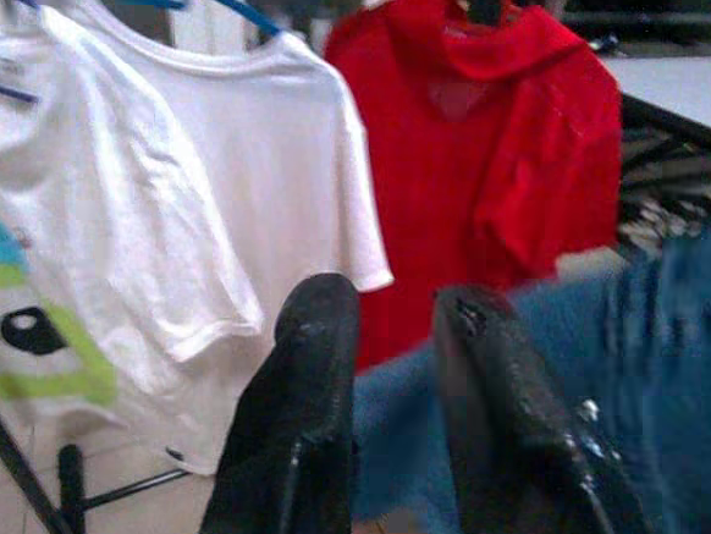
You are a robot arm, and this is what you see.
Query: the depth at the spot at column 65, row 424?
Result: about 93.9 centimetres
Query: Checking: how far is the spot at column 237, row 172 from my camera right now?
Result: about 47.8 centimetres
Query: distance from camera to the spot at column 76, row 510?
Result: about 82.0 centimetres
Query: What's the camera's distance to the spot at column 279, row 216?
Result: about 50.3 centimetres
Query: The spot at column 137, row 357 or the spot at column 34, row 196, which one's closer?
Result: the spot at column 34, row 196
